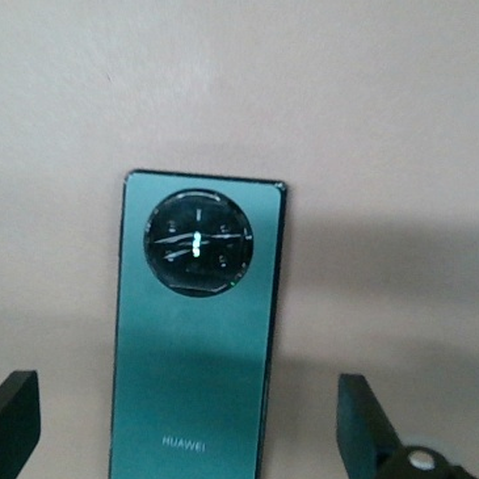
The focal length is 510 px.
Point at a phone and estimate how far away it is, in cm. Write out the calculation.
Position in the image: (201, 235)
Endpoints: (115, 336), (271, 349)
Size in the image = √((271 − 115)² + (349 − 336)²) = 157 px
Physical size ≈ 7.0 cm
Distance = focal length × physical size ÷ size in the image = 510 × 7.0 ÷ 157 = 22.7 cm
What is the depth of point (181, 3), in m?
0.22
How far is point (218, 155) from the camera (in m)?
0.23
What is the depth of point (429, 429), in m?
0.23
